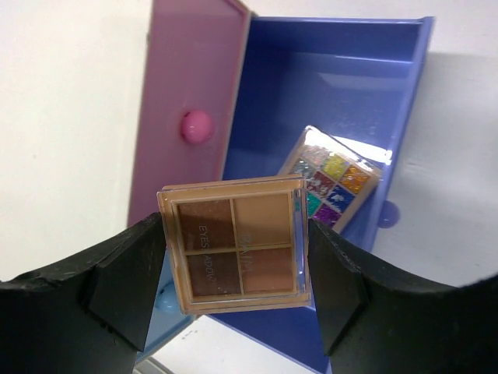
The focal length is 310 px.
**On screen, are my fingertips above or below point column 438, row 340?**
above

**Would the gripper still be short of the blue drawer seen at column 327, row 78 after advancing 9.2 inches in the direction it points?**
no

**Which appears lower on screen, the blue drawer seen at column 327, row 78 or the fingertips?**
the fingertips

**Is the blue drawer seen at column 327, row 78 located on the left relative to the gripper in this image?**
no

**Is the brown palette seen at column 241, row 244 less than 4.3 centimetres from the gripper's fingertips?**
yes

